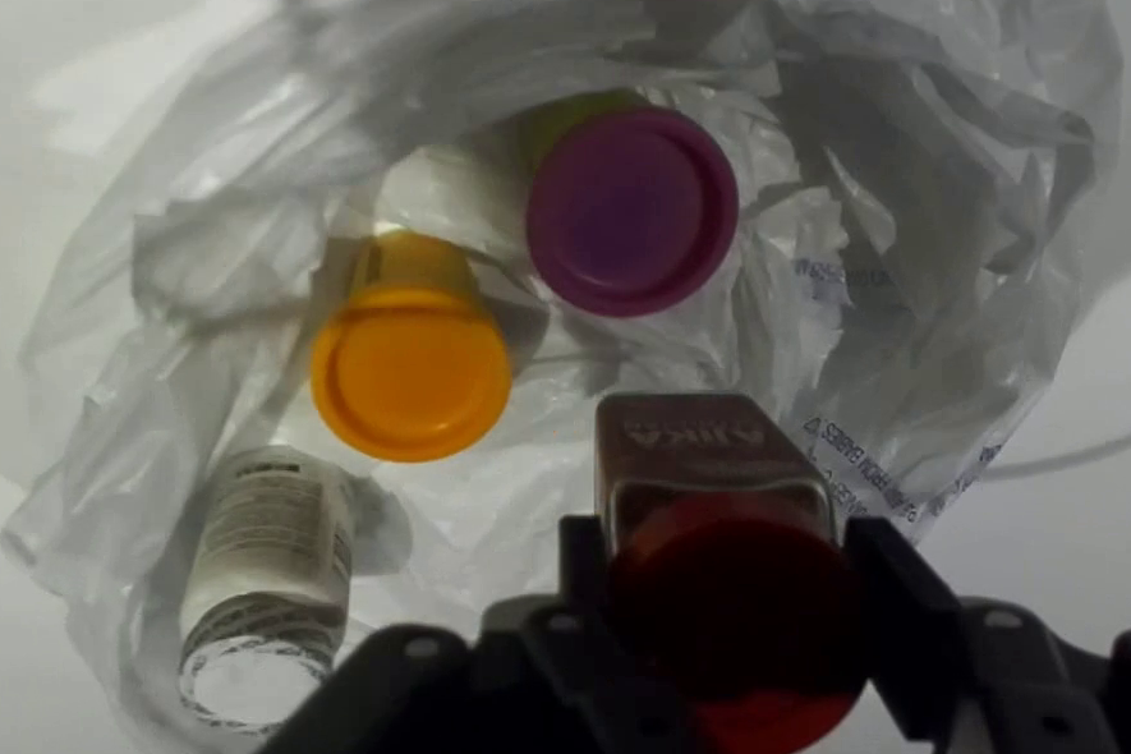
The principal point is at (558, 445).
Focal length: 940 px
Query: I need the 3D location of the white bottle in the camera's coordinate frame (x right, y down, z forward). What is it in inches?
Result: (-3.1, 1.6, 10.0)
